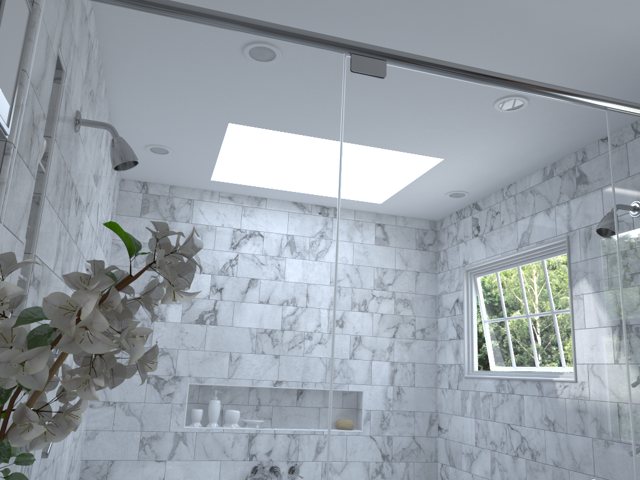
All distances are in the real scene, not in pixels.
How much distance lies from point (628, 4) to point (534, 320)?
390cm

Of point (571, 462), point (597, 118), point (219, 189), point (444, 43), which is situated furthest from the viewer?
point (219, 189)

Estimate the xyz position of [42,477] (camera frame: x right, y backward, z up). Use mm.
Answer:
(-1934, -3858, -1651)

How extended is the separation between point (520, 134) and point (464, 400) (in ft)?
8.95

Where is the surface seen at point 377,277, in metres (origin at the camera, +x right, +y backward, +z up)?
(0.64, -6.11, -0.41)

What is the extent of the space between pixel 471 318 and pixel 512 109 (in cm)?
215

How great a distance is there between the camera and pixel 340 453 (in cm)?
496

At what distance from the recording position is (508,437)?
4.53 meters

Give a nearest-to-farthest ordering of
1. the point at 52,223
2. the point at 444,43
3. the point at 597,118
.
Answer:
the point at 444,43 < the point at 52,223 < the point at 597,118

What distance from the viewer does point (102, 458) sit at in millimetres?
4890

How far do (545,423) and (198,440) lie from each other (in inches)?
117

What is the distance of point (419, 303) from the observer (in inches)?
235

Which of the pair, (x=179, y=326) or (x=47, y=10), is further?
(x=179, y=326)

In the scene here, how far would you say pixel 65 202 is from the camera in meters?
4.81

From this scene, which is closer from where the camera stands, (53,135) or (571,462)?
(571,462)

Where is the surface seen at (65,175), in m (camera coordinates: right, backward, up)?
(-2.24, -4.86, 0.57)

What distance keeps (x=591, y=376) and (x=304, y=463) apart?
2505 mm

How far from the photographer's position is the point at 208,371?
5.39 m

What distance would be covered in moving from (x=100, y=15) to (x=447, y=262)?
14.5 ft

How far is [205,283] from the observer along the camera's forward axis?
5923 mm

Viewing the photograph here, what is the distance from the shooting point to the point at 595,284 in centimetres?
488

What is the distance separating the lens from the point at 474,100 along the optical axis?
5.63 metres

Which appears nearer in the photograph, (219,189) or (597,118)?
(597,118)
